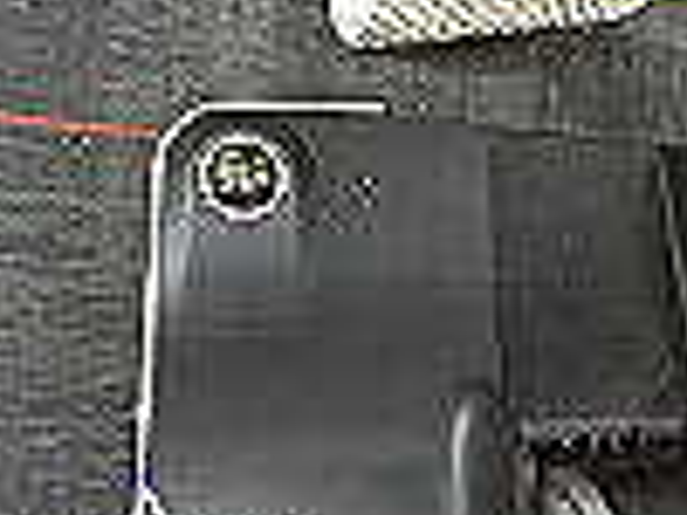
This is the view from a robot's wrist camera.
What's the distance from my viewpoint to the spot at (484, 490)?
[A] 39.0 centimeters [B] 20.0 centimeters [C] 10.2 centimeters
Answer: [A] 39.0 centimeters
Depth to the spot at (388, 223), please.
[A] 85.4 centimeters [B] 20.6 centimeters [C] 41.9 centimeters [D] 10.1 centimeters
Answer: [C] 41.9 centimeters
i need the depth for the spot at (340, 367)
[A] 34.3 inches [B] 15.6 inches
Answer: [B] 15.6 inches
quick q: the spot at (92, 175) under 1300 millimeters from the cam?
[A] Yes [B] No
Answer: [A] Yes
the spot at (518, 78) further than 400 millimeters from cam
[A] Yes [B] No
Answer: [A] Yes
